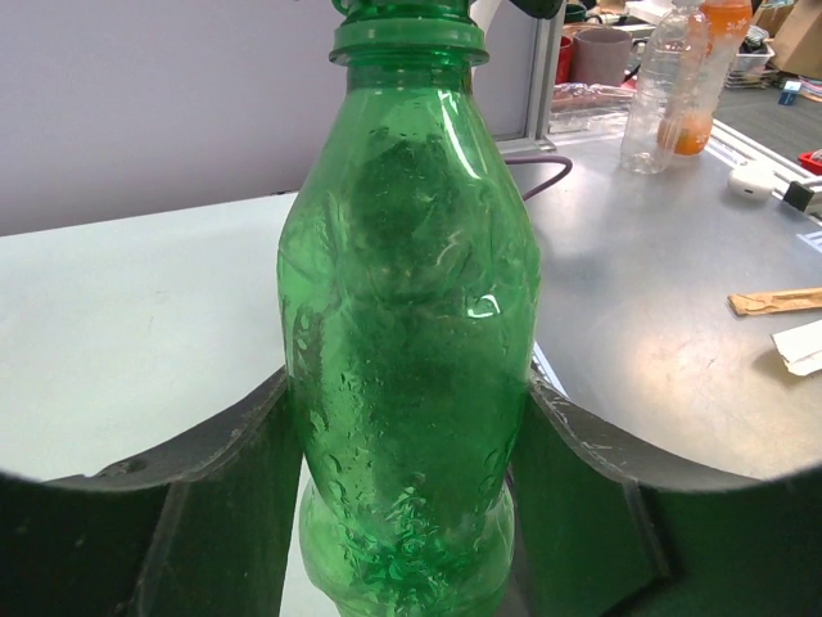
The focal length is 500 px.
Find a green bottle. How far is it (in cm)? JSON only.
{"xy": [409, 262], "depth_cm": 9.2}
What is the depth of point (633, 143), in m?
0.64
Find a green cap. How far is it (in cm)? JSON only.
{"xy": [401, 25], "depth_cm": 9.0}
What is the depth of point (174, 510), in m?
0.06
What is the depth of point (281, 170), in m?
0.70
